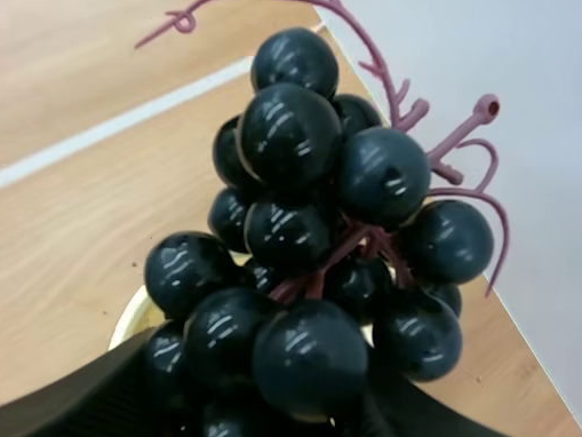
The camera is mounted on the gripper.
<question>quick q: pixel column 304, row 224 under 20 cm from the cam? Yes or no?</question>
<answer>Yes</answer>
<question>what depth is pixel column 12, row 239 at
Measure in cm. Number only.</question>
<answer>32.9</answer>
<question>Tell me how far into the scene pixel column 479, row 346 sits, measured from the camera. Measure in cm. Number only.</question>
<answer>35.1</answer>
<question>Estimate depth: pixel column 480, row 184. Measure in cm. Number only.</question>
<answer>31.3</answer>
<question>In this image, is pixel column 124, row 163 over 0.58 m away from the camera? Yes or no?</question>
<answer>No</answer>
